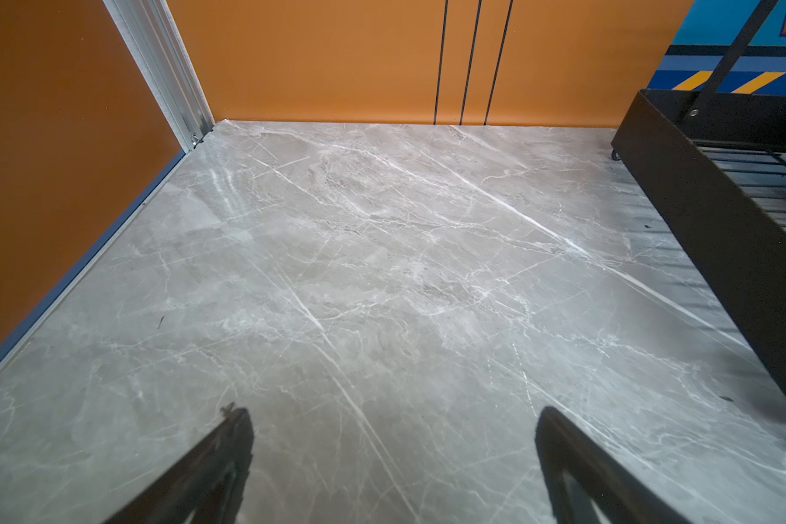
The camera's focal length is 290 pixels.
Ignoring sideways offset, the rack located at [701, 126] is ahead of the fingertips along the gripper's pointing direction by 26 centimetres.
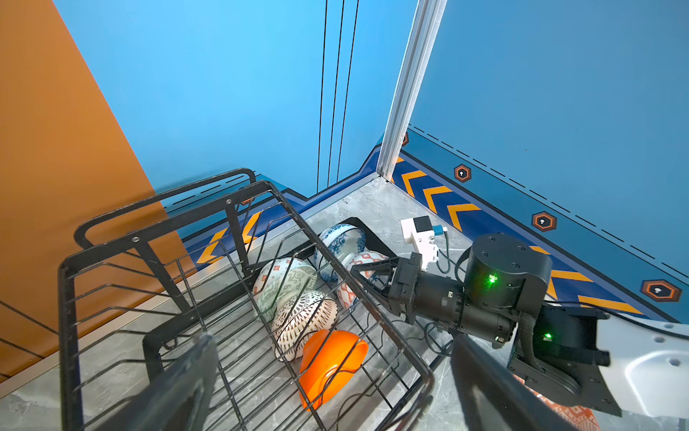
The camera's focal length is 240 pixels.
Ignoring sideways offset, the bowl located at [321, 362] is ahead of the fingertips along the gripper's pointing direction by 14 centimetres.
